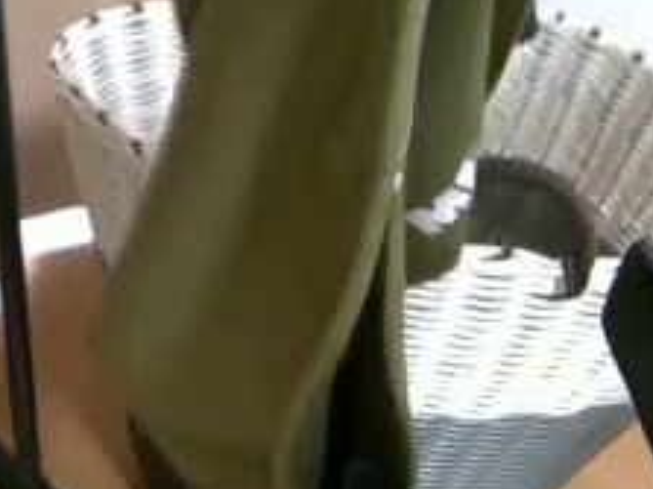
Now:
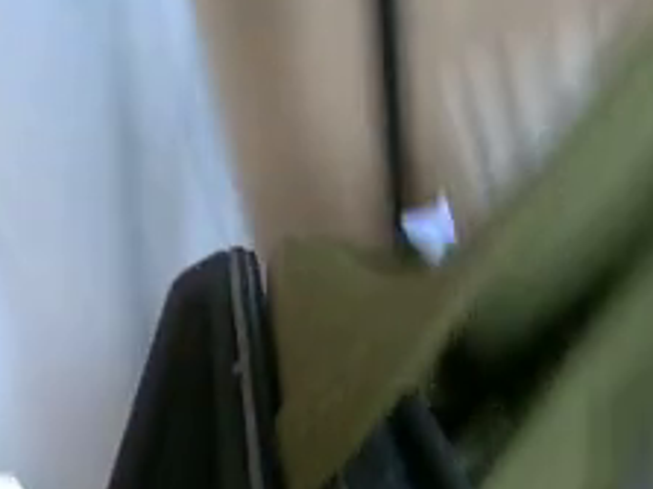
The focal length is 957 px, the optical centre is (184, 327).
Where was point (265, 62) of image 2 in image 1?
out of view
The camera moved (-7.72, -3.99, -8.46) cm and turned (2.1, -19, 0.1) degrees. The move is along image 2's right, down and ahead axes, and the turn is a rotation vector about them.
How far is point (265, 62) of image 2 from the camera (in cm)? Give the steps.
In image 1: out of view, so can't triangulate
Depth ≈ 79.6 cm
